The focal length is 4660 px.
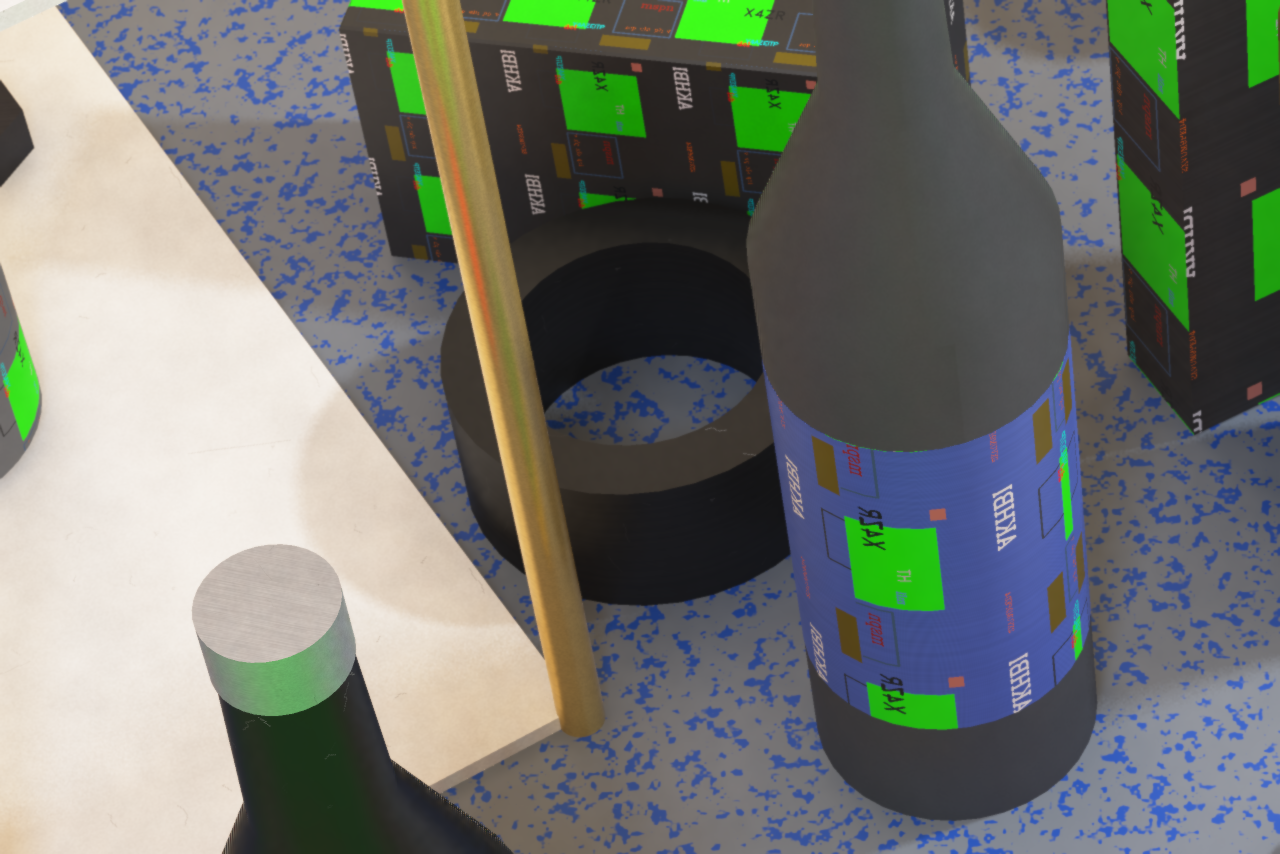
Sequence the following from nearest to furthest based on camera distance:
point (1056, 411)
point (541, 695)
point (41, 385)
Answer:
point (1056, 411) → point (541, 695) → point (41, 385)

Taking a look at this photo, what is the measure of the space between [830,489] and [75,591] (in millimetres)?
270

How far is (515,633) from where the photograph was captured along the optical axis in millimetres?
1288

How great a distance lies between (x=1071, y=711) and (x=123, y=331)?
32.6 centimetres

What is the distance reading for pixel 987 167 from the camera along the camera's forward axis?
108.8 cm

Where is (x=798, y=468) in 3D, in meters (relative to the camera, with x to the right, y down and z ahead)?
(0.039, 0.010, 1.152)

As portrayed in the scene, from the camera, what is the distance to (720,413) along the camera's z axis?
1339mm

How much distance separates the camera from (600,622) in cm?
129.3

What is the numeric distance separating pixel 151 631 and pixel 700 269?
0.186 m

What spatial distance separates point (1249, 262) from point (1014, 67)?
168mm

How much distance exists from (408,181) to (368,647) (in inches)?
6.05

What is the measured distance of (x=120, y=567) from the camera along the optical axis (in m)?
1.321

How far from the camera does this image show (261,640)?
0.911 m

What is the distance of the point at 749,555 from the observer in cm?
129.0

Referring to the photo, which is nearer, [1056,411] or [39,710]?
[1056,411]

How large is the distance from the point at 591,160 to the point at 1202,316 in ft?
0.607

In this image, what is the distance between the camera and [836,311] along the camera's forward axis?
1.096 metres

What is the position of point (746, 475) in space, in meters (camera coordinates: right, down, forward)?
(0.029, 0.013, 1.267)

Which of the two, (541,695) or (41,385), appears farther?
(41,385)

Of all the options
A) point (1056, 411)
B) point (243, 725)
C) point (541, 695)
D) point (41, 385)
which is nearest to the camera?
point (243, 725)

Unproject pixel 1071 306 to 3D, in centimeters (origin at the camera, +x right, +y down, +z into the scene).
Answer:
(12.5, -3.5, 135.0)

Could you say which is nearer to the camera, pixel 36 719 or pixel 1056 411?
pixel 1056 411

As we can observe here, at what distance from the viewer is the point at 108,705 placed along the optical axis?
4.226ft
